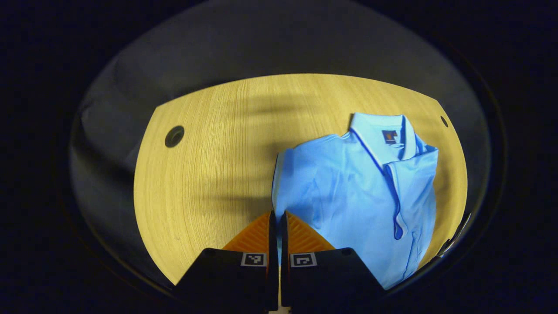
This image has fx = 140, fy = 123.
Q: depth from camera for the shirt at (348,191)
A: 177 mm.
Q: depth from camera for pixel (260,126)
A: 225 mm.
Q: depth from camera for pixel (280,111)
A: 229 mm.
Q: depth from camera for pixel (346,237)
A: 156 mm.
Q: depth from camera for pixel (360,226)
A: 160 mm.
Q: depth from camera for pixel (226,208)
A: 185 mm.
